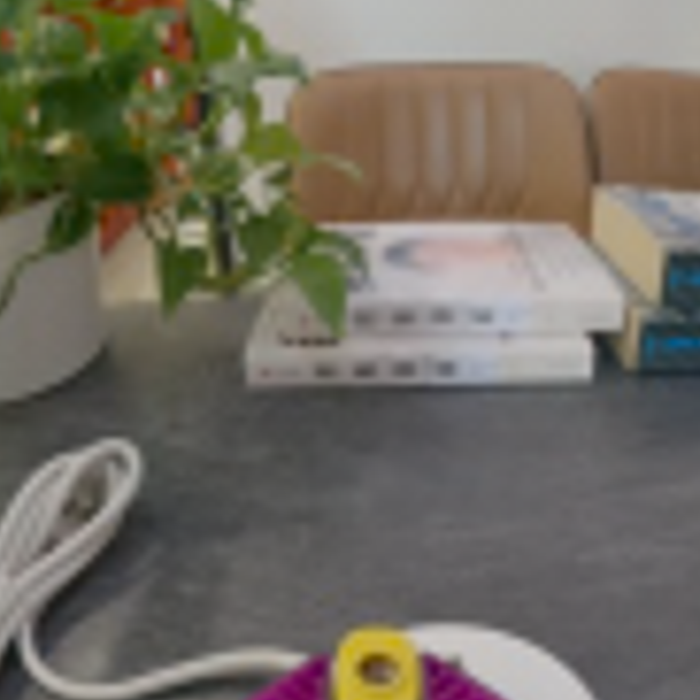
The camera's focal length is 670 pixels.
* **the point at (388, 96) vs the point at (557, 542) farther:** the point at (388, 96)
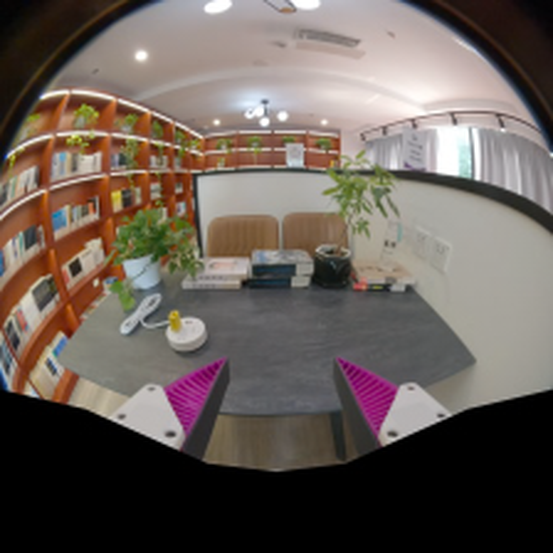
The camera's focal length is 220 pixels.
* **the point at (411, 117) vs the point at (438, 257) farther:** the point at (411, 117)
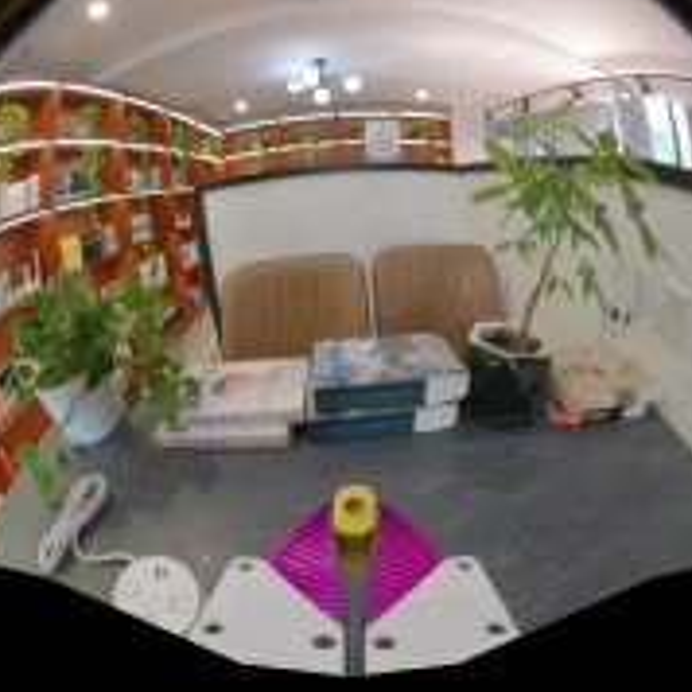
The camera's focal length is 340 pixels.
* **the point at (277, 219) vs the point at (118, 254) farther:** the point at (118, 254)
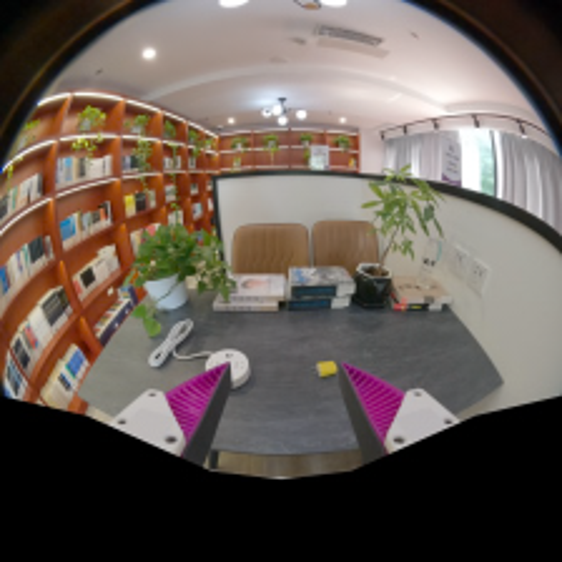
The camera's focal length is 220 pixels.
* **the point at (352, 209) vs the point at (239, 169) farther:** the point at (239, 169)
